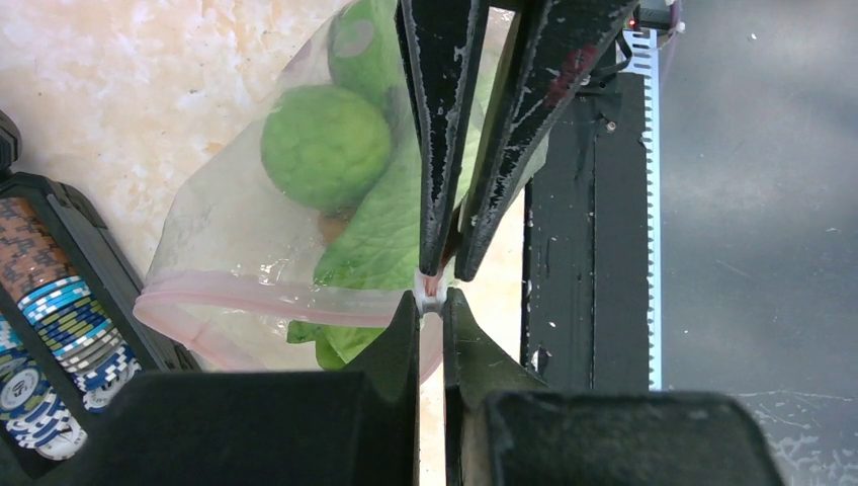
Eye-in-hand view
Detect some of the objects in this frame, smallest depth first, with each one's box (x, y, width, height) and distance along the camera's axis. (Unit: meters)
poker chip: [61, 328, 61, 45], 0.292 m
poker chip: [83, 358, 59, 55], 0.294 m
poker chip: [35, 417, 52, 44], 0.300 m

